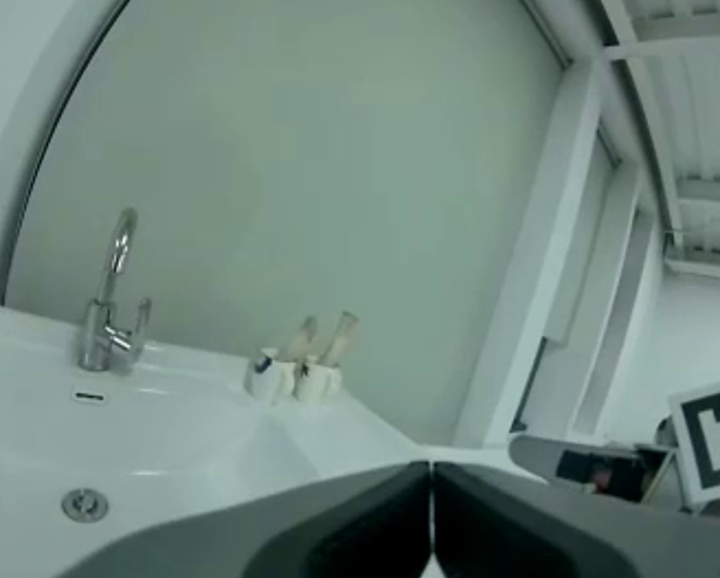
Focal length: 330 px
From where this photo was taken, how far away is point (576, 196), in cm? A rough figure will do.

133 centimeters

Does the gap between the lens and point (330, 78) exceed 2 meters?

no

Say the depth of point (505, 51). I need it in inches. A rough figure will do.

44 inches

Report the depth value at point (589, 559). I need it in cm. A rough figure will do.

4 centimeters

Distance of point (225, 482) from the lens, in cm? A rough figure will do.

52 centimeters

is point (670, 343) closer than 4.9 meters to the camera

yes

